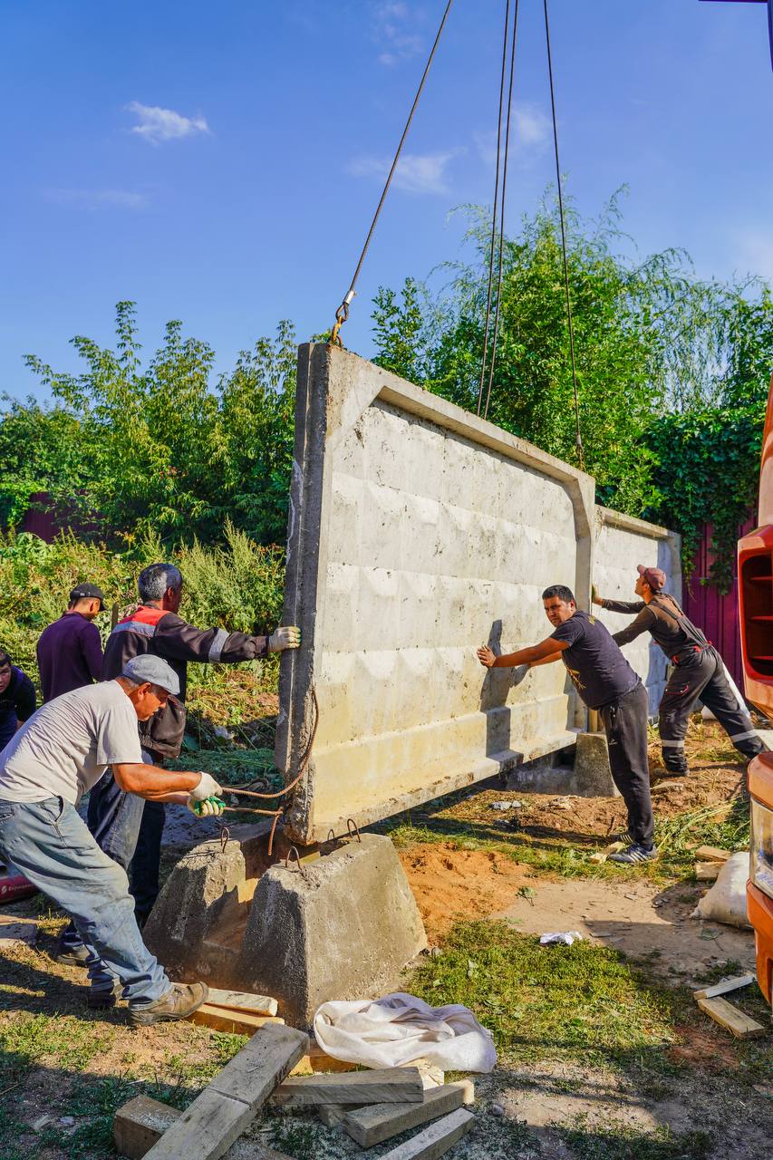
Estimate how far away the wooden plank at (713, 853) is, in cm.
566.2
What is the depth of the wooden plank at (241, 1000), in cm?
344.3
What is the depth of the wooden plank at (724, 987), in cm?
383.8
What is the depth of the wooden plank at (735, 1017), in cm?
355.3
